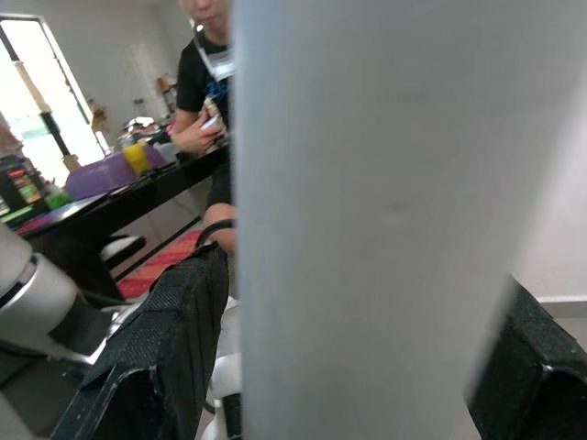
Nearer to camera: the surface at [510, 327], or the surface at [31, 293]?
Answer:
the surface at [510, 327]
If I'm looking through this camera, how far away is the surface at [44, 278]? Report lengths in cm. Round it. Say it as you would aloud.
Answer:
twenty-nine centimetres
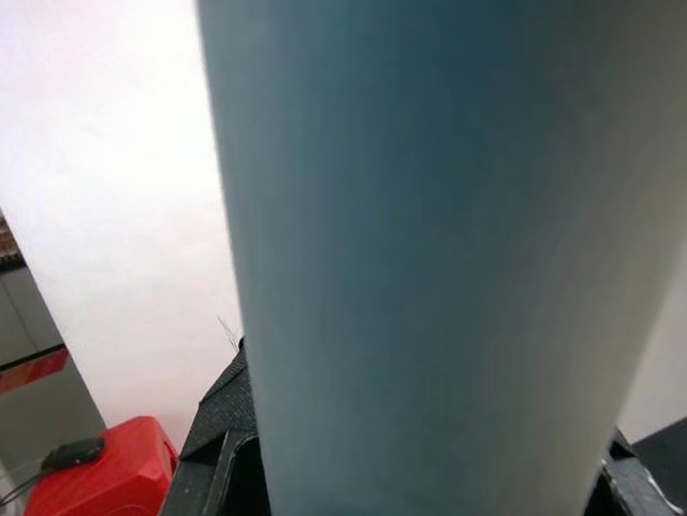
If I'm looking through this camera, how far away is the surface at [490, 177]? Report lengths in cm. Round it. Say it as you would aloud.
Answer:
four centimetres
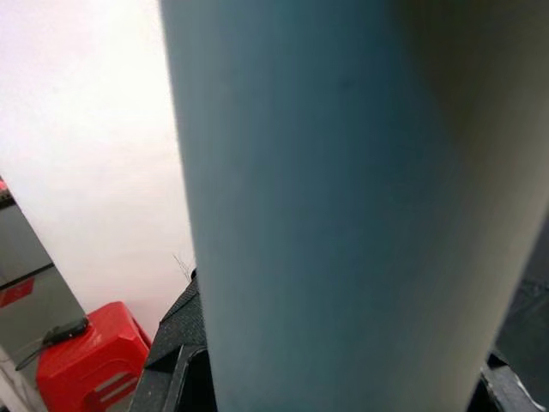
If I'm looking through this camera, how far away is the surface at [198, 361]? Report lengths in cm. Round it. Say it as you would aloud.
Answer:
seven centimetres
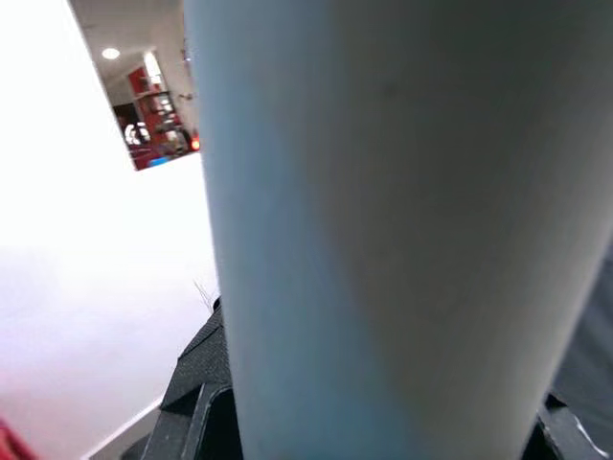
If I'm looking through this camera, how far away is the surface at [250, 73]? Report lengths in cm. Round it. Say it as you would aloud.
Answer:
four centimetres
